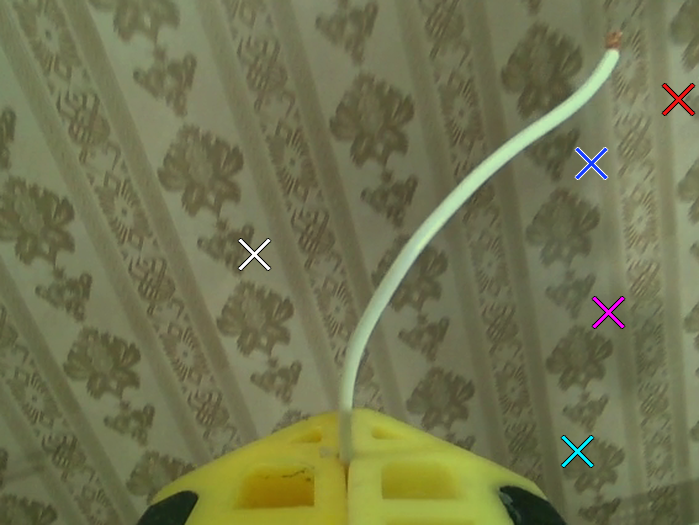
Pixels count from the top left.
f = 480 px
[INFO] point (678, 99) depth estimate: 15.8 in
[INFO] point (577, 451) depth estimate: 19.8 in
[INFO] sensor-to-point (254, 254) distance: 15.8 in
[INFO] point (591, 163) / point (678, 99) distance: 3.4 in
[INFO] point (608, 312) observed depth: 18.0 in
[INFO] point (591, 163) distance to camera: 16.1 in
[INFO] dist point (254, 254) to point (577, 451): 15.4 in
